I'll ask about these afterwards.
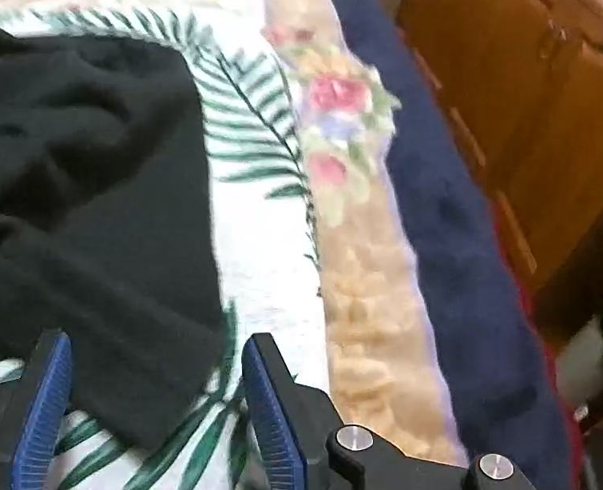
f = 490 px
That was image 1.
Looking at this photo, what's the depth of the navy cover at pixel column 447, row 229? The depth of the navy cover at pixel column 447, row 229 is 59.8 centimetres.
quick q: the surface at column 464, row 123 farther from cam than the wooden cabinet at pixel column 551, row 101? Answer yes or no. Yes
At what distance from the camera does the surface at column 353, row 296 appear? The depth of the surface at column 353, row 296 is 49.6 centimetres.
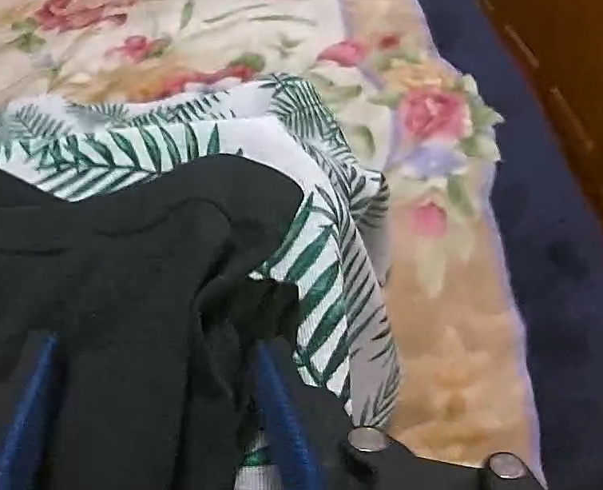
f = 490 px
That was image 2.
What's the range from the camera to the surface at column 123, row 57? The camera is separated from the surface at column 123, row 57 by 75.5 centimetres.
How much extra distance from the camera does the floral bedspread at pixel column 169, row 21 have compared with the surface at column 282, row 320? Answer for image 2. The additional distance from the camera to the floral bedspread at pixel column 169, row 21, beyond the surface at column 282, row 320, is 68.1 centimetres.
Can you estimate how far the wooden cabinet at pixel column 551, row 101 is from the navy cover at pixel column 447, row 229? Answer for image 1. Between the navy cover at pixel column 447, row 229 and the wooden cabinet at pixel column 551, row 101, the distance is 72.5 centimetres.
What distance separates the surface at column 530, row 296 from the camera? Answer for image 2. The distance between the camera and the surface at column 530, row 296 comes out to 46.9 centimetres.
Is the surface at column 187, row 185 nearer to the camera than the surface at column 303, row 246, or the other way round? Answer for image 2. For the surface at column 303, row 246 versus the surface at column 187, row 185, closer to the camera is the surface at column 187, row 185.
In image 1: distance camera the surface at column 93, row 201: The picture puts the surface at column 93, row 201 at a depth of 15.7 centimetres.
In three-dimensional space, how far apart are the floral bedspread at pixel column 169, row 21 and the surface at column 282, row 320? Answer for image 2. The 3D distance between the floral bedspread at pixel column 169, row 21 and the surface at column 282, row 320 comes to 84.5 centimetres.
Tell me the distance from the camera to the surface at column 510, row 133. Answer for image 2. The depth of the surface at column 510, row 133 is 62.4 centimetres.
